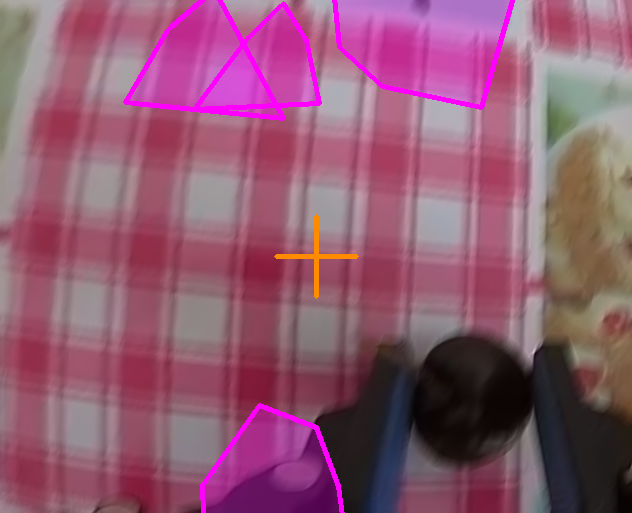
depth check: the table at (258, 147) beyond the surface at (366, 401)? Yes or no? Yes
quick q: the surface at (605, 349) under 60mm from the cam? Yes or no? No
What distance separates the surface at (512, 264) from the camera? 139mm
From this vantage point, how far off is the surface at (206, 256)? 134mm
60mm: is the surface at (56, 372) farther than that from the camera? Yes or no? Yes
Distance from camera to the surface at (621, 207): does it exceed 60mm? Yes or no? Yes
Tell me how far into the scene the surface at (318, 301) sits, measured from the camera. 135mm
